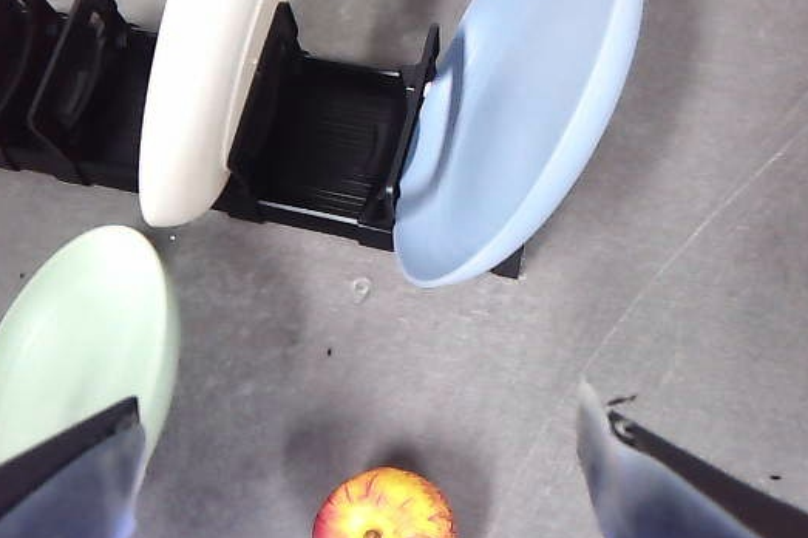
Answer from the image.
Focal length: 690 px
- How far do I shift left or right to line up with the green plate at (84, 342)?
- 17.7 centimeters to the left
- How far off is the green plate from whoever took this picture?
- 44.0 centimeters
